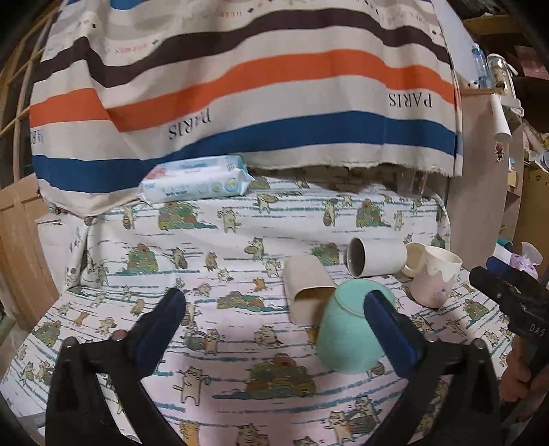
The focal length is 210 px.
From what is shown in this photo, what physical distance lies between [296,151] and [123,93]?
38.2 centimetres

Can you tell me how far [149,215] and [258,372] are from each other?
1.019 ft

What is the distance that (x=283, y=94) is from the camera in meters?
0.347

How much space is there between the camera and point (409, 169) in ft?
1.358

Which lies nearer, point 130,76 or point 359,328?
point 359,328

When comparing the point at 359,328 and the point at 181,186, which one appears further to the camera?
the point at 181,186

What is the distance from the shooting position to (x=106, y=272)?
0.345 meters

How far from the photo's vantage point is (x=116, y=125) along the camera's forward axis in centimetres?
28.8

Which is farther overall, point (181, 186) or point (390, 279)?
point (390, 279)

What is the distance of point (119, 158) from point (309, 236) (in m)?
0.411

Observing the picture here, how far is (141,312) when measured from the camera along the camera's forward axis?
27.5cm

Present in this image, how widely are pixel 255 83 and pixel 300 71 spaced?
9.1 cm

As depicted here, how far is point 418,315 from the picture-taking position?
0.263 meters

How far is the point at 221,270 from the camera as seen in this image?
40.5 cm

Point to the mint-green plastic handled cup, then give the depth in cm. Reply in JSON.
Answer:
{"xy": [353, 329], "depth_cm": 17.5}

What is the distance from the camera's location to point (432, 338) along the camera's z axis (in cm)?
21.0

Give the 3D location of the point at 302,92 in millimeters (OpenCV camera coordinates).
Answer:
(57, -264, 343)

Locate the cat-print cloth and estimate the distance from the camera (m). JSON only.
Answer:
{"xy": [223, 247], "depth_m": 0.390}

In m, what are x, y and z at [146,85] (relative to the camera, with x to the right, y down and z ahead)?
(-0.239, -0.270, 0.274)
